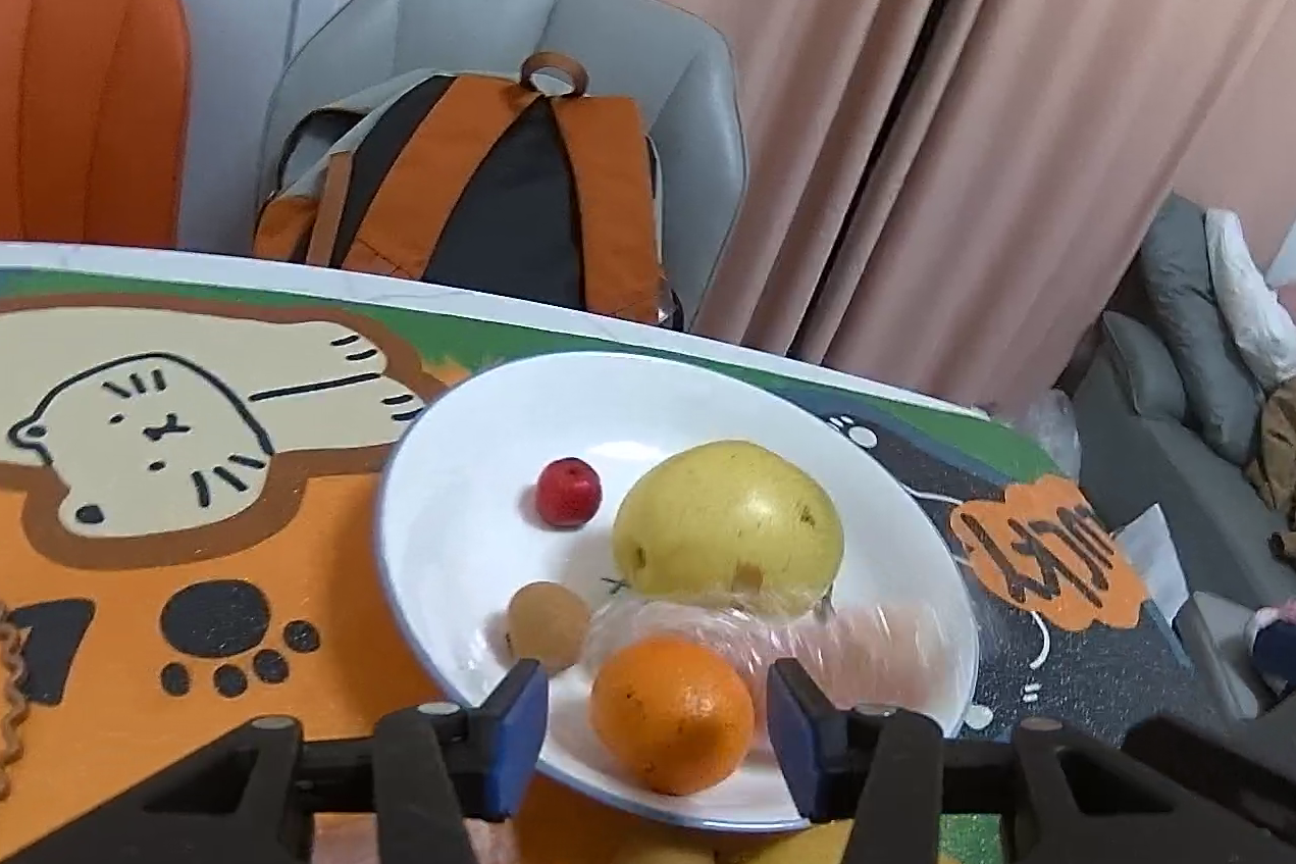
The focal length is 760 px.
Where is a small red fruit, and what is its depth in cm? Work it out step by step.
Pixel: (568, 485)
Opposite edges: (567, 457), (567, 528)
Span in the image = 528 - 457 = 71 px
Real span ≈ 2.5 cm
Distance from the camera = focal length × real span / span in the image = 760 × 2.5 / 71 = 26.8 cm
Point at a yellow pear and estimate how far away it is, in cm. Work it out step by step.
Pixel: (727, 517)
Opposite edges: (618, 510), (842, 534)
Span in the image = √((842 - 618)² + (534 - 510)²) = 225 px
Real span ≈ 7.2 cm
Distance from the camera = focal length × real span / span in the image = 760 × 7.2 / 225 = 24.3 cm
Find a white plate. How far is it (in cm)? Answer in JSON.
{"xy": [461, 540], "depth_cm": 23.9}
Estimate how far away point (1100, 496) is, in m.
1.680
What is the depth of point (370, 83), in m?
0.613
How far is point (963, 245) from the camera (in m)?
1.546
